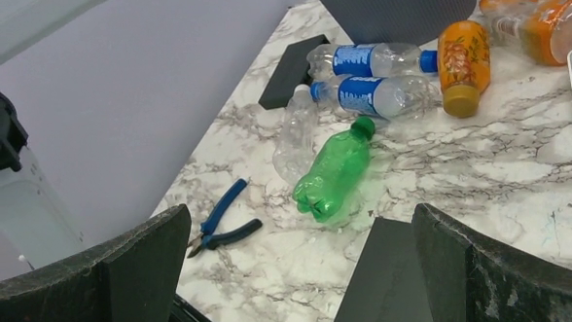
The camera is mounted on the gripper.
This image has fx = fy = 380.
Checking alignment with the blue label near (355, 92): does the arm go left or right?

right

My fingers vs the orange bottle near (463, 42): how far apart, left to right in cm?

right: 18.5

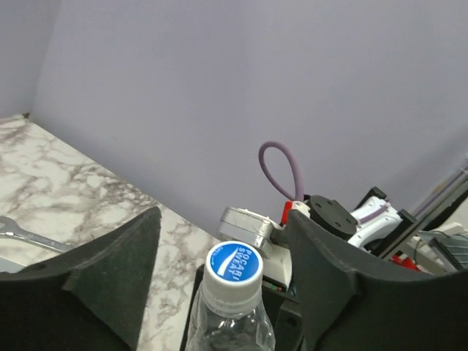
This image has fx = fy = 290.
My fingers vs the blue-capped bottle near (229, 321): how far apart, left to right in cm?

right: 0.3

